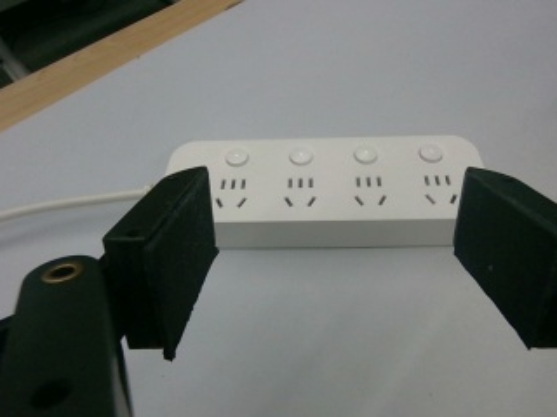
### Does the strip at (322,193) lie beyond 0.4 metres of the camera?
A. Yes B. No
B

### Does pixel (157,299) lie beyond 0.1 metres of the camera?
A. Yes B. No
B

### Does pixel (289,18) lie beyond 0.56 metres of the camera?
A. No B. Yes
A

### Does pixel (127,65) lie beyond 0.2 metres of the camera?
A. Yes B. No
A

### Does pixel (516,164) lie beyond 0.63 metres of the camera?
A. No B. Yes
A

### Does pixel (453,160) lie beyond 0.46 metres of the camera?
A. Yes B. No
B

